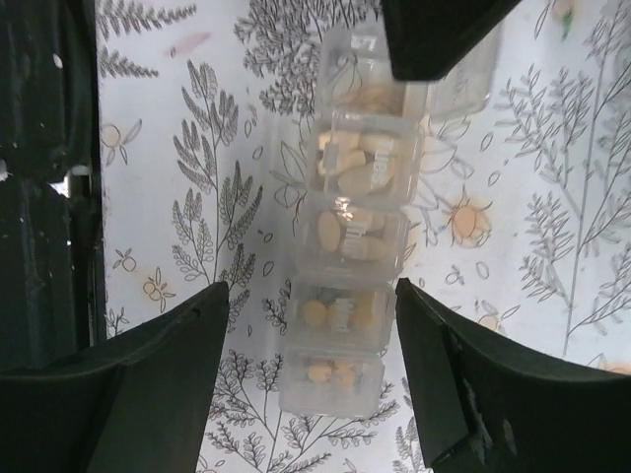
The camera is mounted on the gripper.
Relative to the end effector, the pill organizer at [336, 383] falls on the right.
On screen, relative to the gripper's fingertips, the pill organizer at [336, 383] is lower.
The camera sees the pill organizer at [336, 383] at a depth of 16.8cm.
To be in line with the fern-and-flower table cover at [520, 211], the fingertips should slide 8.8cm to the right.
